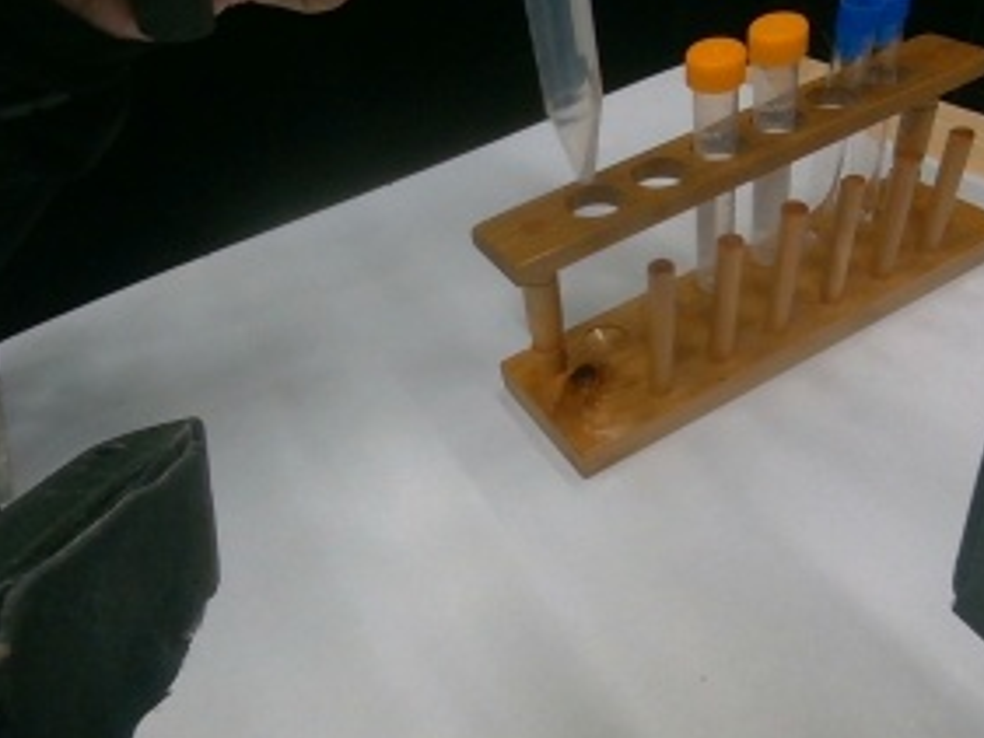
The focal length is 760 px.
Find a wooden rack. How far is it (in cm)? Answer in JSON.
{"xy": [618, 379], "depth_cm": 31.6}
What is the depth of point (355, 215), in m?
0.479
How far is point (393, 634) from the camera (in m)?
0.264
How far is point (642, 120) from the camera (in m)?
0.507
